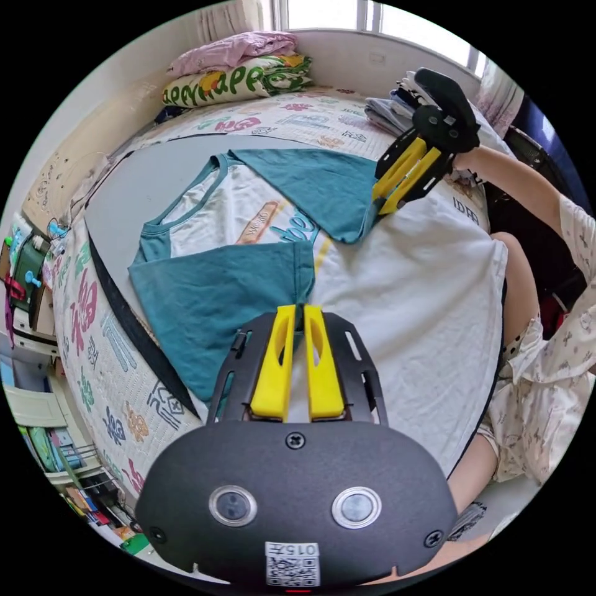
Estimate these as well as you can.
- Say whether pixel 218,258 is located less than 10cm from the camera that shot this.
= No.
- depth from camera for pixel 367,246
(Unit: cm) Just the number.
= 21.4
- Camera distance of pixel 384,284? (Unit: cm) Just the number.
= 20.1
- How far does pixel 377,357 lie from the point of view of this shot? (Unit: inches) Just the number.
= 7.2
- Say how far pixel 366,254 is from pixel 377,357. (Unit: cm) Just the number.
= 12.7
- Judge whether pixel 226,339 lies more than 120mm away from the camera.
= Yes.
